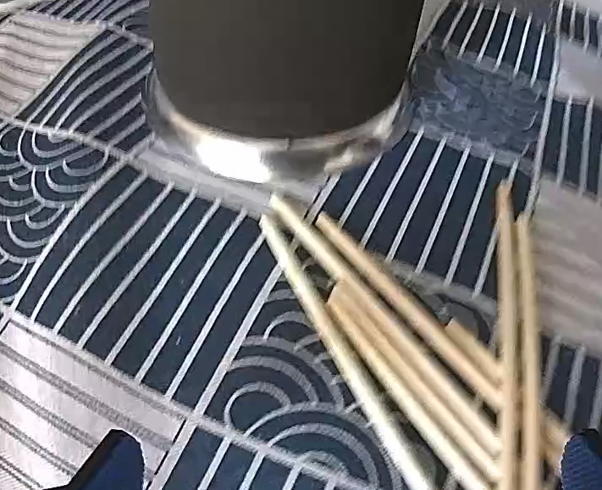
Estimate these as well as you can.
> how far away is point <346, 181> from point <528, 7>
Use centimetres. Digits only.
22.3
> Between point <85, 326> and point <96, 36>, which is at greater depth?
point <96, 36>
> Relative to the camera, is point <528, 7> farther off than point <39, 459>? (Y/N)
Y
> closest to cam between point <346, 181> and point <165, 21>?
point <165, 21>
